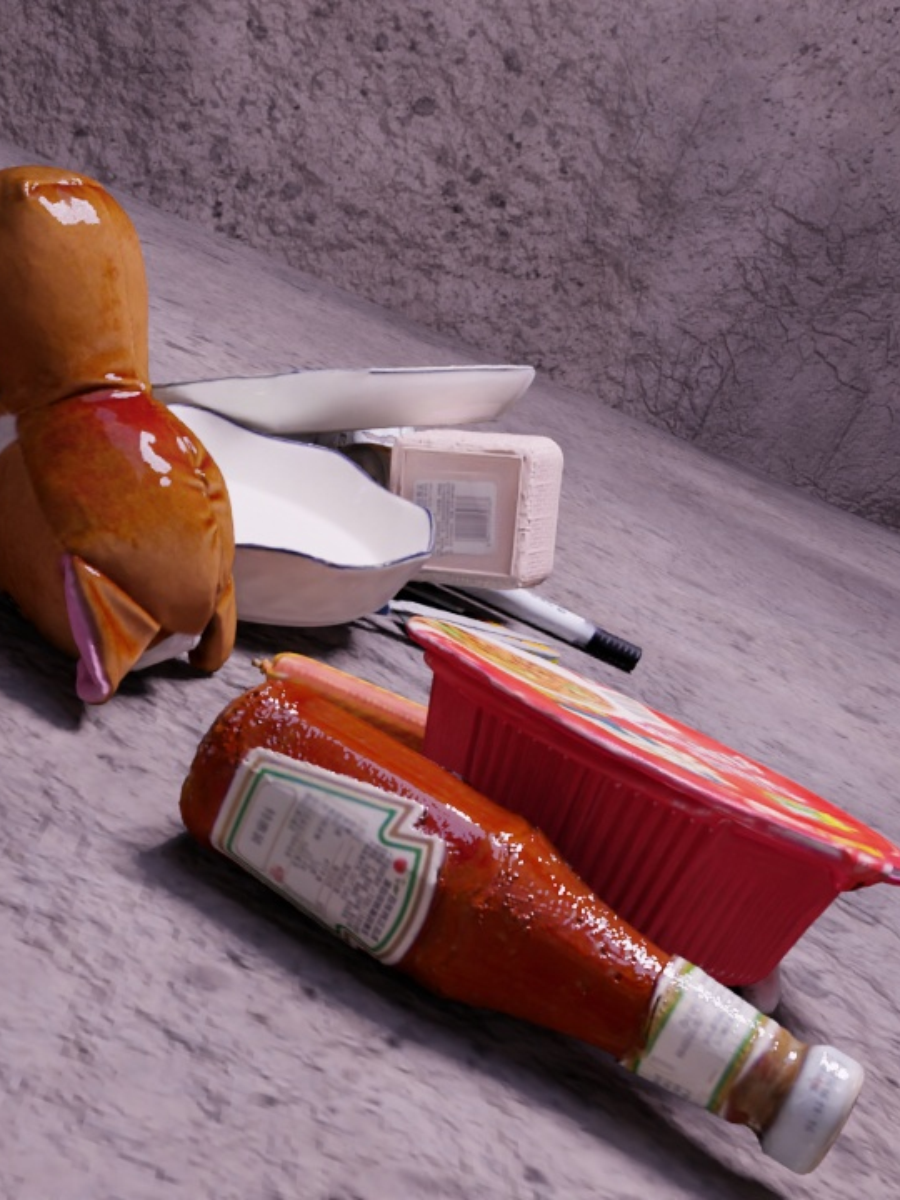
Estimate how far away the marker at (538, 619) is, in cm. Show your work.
Opposite edges: (456, 587), (633, 670)
Real span parallel to the image plane ≈ 11.8 cm
Span in pixels = √((633 - 456)² + (670 - 587)²) = 195 px
Focal length ≈ 1530 px
Distance = focal length · real span / span in pixels = 1530 · 11.8 / 195 = 92.6 cm
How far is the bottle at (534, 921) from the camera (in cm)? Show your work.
Opposite edges: (206, 731), (832, 1146)
Real span parallel to the image plane ≈ 21.6 cm
Span in pixels = √((832 - 206)² + (1146 - 731)²) = 751 px
Distance = focal length · real span / span in pixels = 1530 · 21.6 / 751 = 44.0 cm
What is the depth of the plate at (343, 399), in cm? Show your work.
Opposite edges: (159, 399), (534, 377)
Real span parallel to the image plane ≈ 22.7 cm
Span in pixels = √((534 - 159)² + (399 - 377)²) = 376 px
Distance = focal length · real span / span in pixels = 1530 · 22.7 / 376 = 92.4 cm
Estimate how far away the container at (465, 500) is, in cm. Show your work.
Opposite edges: (388, 483), (562, 483)
Real span parallel to the image plane ≈ 9.8 cm
Span in pixels = 562 - 388 = 174 px
Distance = focal length · real span / span in pixels = 1530 · 9.8 / 174 = 86.2 cm
